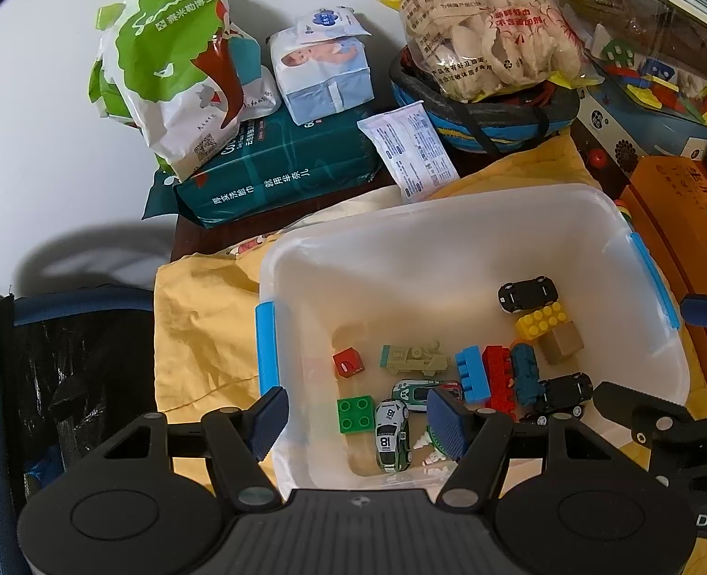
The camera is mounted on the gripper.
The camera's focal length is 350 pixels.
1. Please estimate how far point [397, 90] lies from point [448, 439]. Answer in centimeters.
41.8
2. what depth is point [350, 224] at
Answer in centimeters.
23.3
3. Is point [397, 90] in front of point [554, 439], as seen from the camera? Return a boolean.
false
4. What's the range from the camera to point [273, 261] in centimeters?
22.8
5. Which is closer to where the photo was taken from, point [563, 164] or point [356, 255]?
point [356, 255]
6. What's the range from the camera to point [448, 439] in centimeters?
10.5
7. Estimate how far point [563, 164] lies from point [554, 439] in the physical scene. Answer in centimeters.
44.9
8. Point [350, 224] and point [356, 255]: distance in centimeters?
3.0
